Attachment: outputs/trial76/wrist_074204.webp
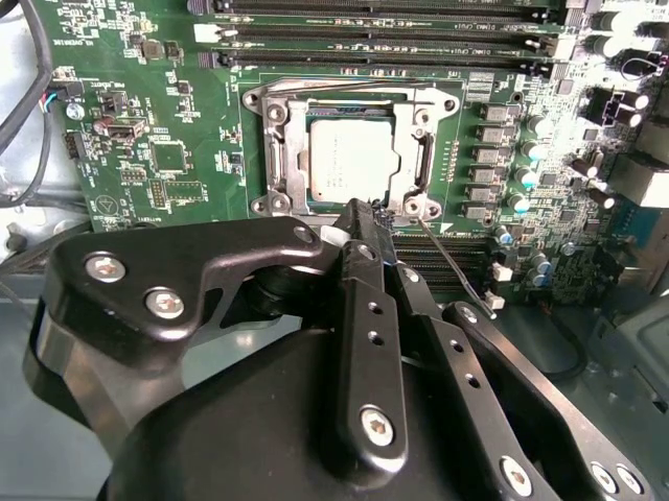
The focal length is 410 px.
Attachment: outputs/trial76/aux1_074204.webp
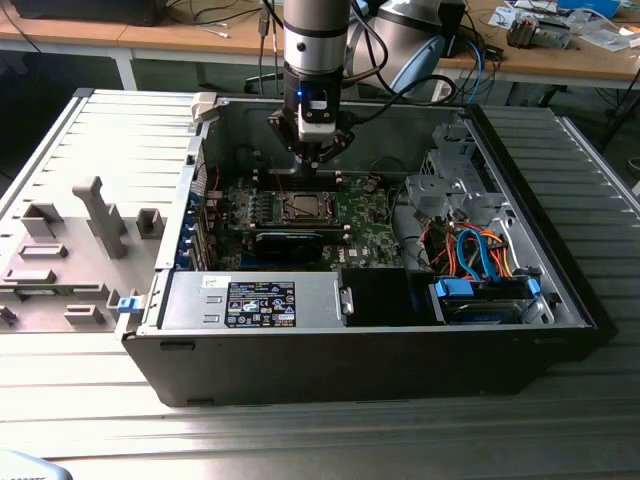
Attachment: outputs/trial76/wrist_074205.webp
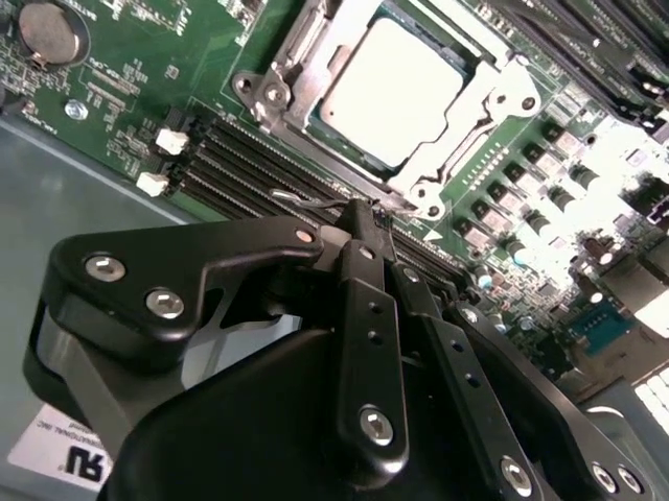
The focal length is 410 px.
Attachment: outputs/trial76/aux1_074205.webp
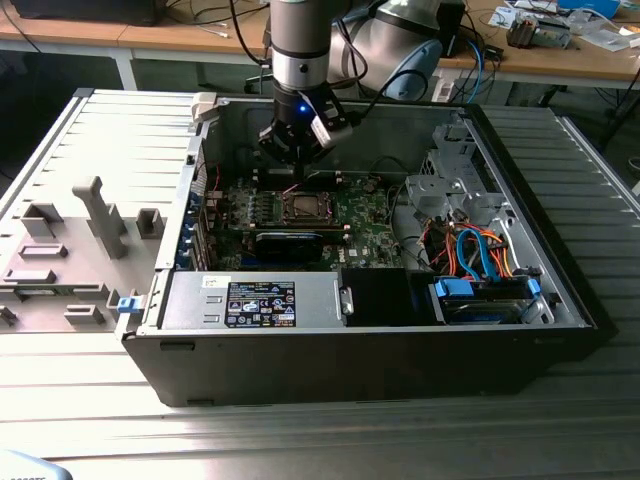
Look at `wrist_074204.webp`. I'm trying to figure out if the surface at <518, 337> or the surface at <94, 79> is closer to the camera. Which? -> The surface at <94, 79>
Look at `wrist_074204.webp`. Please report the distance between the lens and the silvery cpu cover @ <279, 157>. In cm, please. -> 20.6 cm
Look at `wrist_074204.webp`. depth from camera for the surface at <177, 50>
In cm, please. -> 18.6 cm
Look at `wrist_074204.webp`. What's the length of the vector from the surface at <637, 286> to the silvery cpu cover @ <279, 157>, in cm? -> 20.2 cm
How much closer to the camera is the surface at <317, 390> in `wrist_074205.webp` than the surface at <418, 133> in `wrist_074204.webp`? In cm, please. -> 12.7 cm
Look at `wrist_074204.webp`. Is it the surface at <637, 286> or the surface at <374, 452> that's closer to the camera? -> The surface at <374, 452>
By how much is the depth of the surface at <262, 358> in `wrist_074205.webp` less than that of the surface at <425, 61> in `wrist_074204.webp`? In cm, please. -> 11.0 cm
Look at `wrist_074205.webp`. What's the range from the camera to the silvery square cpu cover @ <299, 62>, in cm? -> 14.9 cm
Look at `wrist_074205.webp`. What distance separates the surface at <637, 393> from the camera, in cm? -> 18.3 cm
